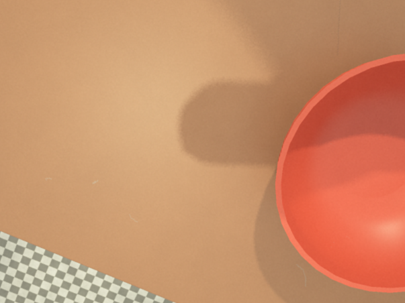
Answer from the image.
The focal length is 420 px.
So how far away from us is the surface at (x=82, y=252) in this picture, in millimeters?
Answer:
292 mm
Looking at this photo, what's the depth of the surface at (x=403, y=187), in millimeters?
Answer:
265 mm
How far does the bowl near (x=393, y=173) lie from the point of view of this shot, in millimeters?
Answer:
263 mm
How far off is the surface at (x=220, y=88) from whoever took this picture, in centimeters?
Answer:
25.6 cm
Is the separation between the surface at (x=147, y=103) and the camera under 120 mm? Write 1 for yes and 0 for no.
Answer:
0
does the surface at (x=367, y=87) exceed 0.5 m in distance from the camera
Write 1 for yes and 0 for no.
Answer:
0
